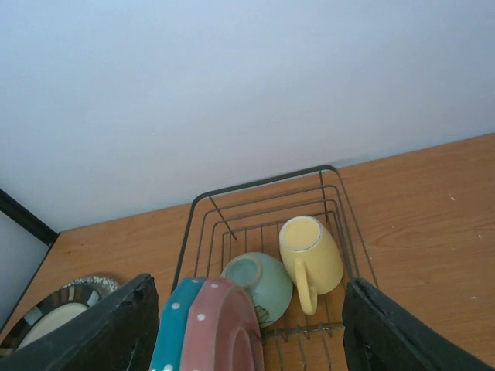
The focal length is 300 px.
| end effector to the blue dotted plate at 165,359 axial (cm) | 9 |
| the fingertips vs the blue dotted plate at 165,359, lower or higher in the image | higher |
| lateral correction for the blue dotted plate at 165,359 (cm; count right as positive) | -7 |
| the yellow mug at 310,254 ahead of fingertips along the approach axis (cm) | 22 |
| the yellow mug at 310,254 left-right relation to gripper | right |
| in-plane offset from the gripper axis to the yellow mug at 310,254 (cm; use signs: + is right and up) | (7, -18) |
